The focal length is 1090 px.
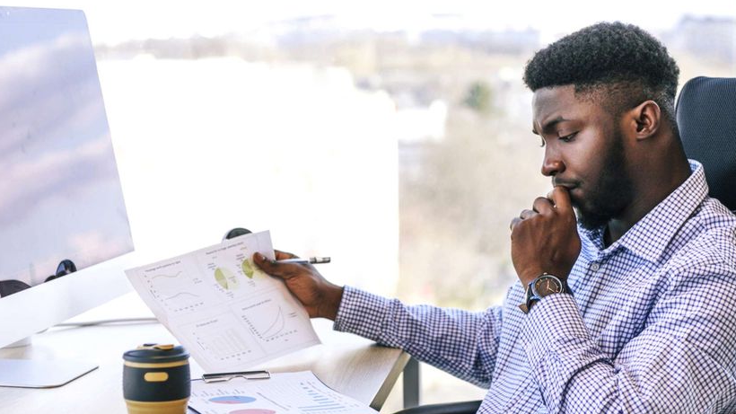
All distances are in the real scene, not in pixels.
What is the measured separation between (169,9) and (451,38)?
66 cm

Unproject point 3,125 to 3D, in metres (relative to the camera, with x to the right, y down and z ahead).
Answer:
(-0.54, -0.12, 1.64)

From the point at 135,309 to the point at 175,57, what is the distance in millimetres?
587

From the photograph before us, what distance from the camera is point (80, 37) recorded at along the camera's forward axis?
190cm

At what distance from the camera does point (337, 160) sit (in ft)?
8.22

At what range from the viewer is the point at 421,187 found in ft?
8.17

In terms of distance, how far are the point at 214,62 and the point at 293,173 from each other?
31 centimetres

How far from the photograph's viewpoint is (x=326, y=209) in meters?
2.52

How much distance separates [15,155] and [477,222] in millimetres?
1138

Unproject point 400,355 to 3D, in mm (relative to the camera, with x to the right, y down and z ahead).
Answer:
(57, 255, 1873)

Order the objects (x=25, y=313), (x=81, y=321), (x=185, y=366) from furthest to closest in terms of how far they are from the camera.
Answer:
(x=81, y=321)
(x=25, y=313)
(x=185, y=366)

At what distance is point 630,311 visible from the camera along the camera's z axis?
1.54 metres

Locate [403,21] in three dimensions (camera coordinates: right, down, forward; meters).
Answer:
(0.08, -0.42, 2.46)

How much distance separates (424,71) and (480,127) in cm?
18

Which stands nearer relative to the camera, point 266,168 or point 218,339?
point 218,339

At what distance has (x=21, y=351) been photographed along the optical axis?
6.23 ft

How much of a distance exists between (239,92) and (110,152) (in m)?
0.62

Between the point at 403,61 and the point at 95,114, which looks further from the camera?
the point at 403,61

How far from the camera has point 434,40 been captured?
96.5 inches

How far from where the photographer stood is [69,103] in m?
1.83

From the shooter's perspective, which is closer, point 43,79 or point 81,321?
point 43,79

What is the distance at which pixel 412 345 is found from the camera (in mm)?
1903

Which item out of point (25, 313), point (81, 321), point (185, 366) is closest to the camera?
point (185, 366)
